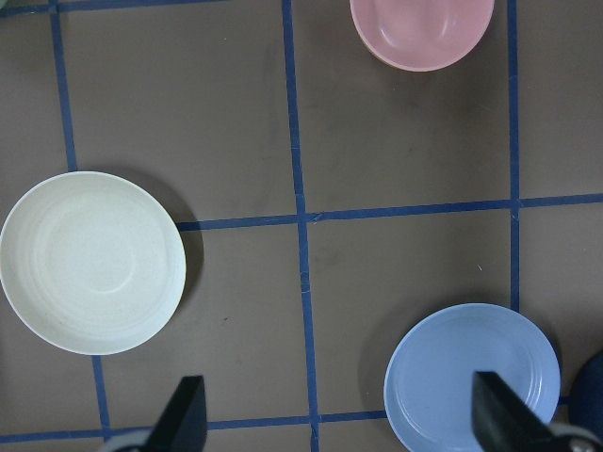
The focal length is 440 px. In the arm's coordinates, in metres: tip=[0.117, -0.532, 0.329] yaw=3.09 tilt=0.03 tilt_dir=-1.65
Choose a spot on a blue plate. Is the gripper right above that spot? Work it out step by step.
Blue plate: pixel (464, 339)
Going straight down, the gripper lands at: (315, 257)
Offset right in the image ≈ 0.171 m
Offset up in the image ≈ -0.098 m
Image right, in the arm's axes = (cos(yaw), sin(yaw)) = (cos(3.09), sin(3.09)) = (-0.999, 0.052)
Image up, in the arm's axes = (-sin(yaw), cos(yaw)) = (-0.052, -0.999)
Move = offset right × image right + offset up × image up = 0.171 × (-0.999, 0.052) + (-0.098) × (-0.052, -0.999) = (-0.166, 0.107) m
New position = tip + move = (0.117, -0.532) + (-0.166, 0.107) = (-0.049, -0.425) m
Distance to move = √((-0.166)² + 0.107²) = 0.197 m
Lined up (within 0.02 m)? 0.197 ≥ 0.02, so no
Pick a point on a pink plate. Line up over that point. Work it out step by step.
Pink plate: pixel (415, 35)
Going straight down, the gripper lands at: (315, 257)
Offset right in the image ≈ 0.109 m
Offset up in the image ≈ 0.237 m
Image right, in the arm's axes = (cos(yaw), sin(yaw)) = (cos(3.09), sin(3.09)) = (-0.999, 0.052)
Image up, in the arm's axes = (-sin(yaw), cos(yaw)) = (-0.052, -0.999)
Move = offset right × image right + offset up × image up = 0.109 × (-0.999, 0.052) + 0.237 × (-0.052, -0.999) = (-0.121, -0.231) m
New position = tip + move = (0.117, -0.532) + (-0.121, -0.231) = (-0.004, -0.763) m
Distance to move = √((-0.121)² + (-0.231)²) = 0.261 m
Lined up already (within 0.02 m)? 0.261 ≥ 0.02, so no
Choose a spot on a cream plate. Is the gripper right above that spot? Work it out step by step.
Cream plate: pixel (92, 263)
Going straight down, the gripper lands at: (315, 257)
Offset right in the image ≈ -0.248 m
Offset up in the image ≈ -0.002 m
Image right, in the arm's axes = (cos(yaw), sin(yaw)) = (cos(3.09), sin(3.09)) = (-0.999, 0.052)
Image up, in the arm's axes = (-sin(yaw), cos(yaw)) = (-0.052, -0.999)
Move = offset right × image right + offset up × image up = -0.248 × (-0.999, 0.052) + (-0.002) × (-0.052, -0.999) = (0.248, -0.011) m
New position = tip + move = (0.117, -0.532) + (0.248, -0.011) = (0.365, -0.543) m
Distance to move = √(0.248² + (-0.011)²) = 0.248 m
Lined up (within 0.02 m)? 0.248 ≥ 0.02, so no
